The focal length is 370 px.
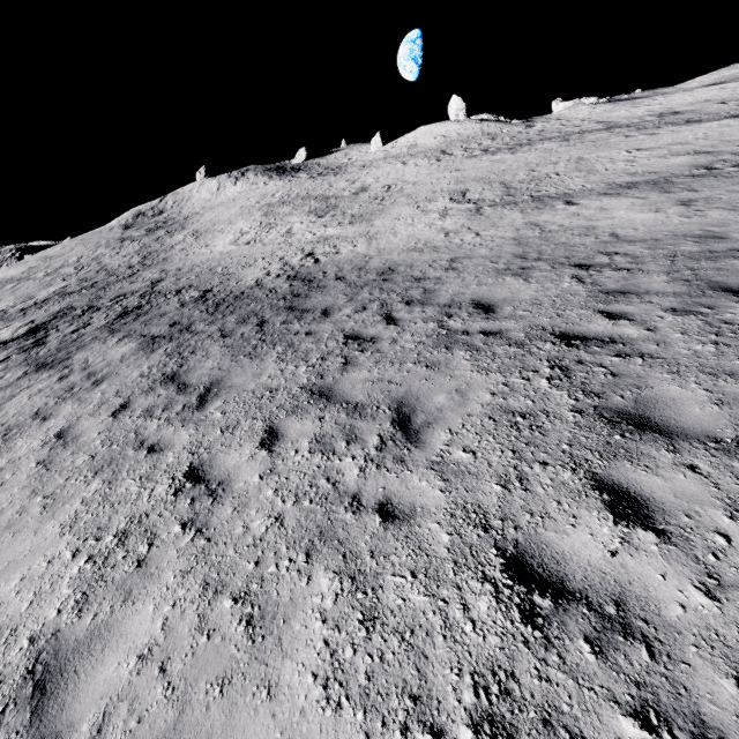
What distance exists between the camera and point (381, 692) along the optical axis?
237 centimetres

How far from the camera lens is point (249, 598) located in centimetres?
316

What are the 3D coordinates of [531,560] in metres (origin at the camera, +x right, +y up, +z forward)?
(1.25, -1.48, 2.86)

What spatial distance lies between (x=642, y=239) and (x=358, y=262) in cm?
943

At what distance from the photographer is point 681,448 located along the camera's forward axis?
3.44 metres

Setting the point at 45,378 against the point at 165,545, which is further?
the point at 45,378

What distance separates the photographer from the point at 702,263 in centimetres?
731

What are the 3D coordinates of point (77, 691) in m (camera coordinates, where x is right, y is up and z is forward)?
(-2.26, -2.49, 2.86)

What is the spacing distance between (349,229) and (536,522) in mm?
22469

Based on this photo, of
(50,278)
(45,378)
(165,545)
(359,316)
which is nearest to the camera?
(165,545)

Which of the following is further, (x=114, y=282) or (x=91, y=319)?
(x=114, y=282)

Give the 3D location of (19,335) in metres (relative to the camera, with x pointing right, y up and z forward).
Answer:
(-15.50, 1.51, 16.34)

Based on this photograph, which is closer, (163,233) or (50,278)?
(50,278)

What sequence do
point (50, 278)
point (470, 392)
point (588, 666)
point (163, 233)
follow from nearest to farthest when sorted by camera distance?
point (588, 666)
point (470, 392)
point (50, 278)
point (163, 233)

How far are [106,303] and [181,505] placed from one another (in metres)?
19.1

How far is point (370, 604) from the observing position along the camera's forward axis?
2.87m

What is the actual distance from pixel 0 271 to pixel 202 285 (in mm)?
45755

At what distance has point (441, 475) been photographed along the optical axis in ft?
12.6

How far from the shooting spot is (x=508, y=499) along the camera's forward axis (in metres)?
3.39

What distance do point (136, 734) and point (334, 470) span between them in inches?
99.3

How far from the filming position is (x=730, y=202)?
10.5 metres

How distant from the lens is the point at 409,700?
2.30 meters

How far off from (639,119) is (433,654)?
3785 cm
